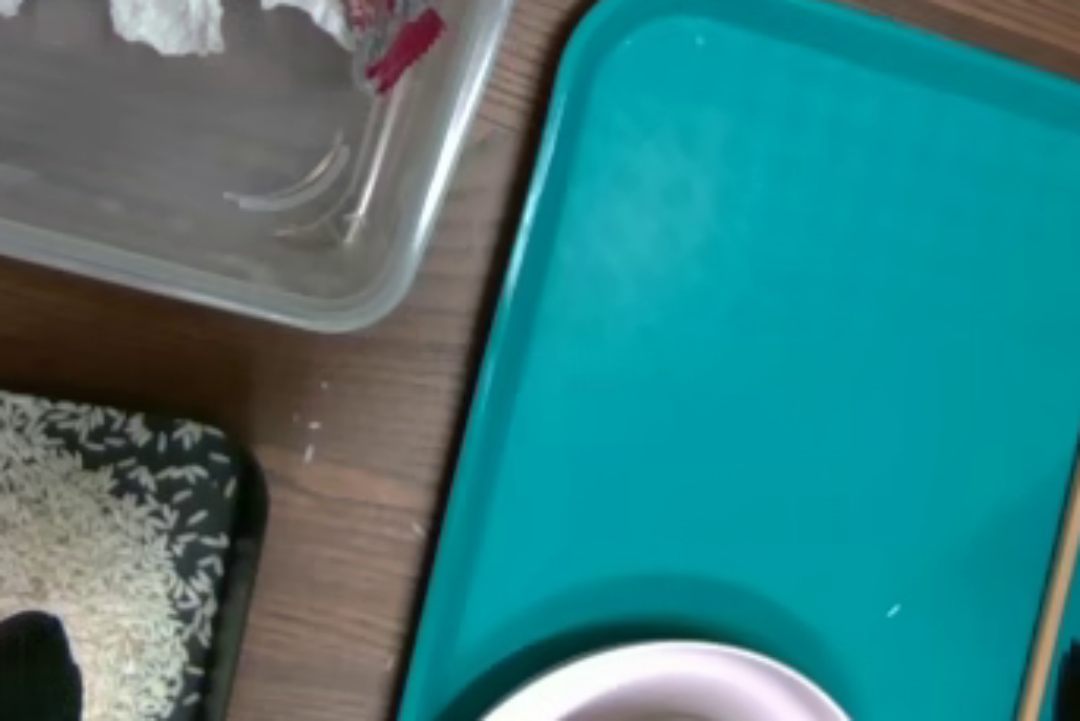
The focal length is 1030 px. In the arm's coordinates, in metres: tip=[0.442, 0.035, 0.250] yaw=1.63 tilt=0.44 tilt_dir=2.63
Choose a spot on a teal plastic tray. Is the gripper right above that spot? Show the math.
Teal plastic tray: pixel (851, 215)
Going straight down, the gripper lands at: (379, 339)
Offset right in the picture ≈ 0.171 m
Offset up in the picture ≈ 0.042 m
Picture right, in the arm's axes = (cos(yaw), sin(yaw)) = (cos(1.63), sin(1.63)) = (-0.059, 0.998)
Picture up, in the arm's axes = (-sin(yaw), cos(yaw)) = (-0.998, -0.059)
Move = offset right × picture right + offset up × picture up = 0.171 × (-0.059, 0.998) + 0.042 × (-0.998, -0.059) = (-0.052, 0.168) m
Target = tip + move = (0.442, 0.035) + (-0.052, 0.168) = (0.390, 0.203) m
Distance to move = √((-0.052)² + 0.168²) = 0.176 m
Lined up (within 0.02 m)? 0.176 ≥ 0.02, so no
